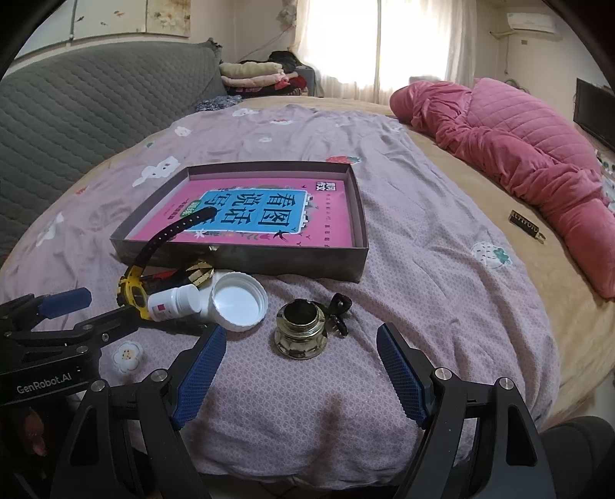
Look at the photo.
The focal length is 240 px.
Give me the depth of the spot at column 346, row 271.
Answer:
Roughly 22.2 cm.
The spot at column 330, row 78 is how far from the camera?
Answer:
Roughly 215.9 cm.
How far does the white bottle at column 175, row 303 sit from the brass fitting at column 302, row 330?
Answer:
Roughly 10.8 cm.
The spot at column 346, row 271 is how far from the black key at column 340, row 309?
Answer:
Roughly 4.0 cm.
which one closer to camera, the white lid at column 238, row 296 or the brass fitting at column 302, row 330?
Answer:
The brass fitting.
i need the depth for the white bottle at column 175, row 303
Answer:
Roughly 17.7 cm.
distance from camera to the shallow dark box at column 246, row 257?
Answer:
Roughly 22.0 cm.
